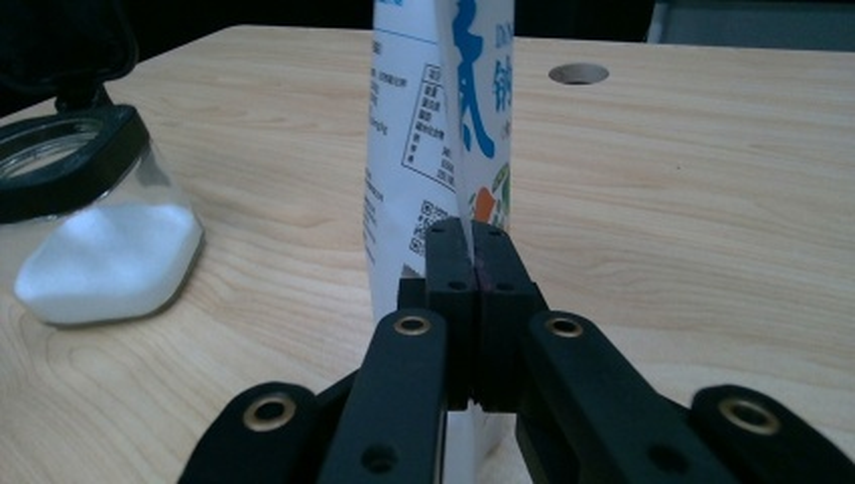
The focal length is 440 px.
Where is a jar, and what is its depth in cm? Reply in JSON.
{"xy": [99, 222], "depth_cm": 21.1}
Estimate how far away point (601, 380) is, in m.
0.060
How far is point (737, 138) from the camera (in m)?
0.272
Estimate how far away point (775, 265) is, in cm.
19.3
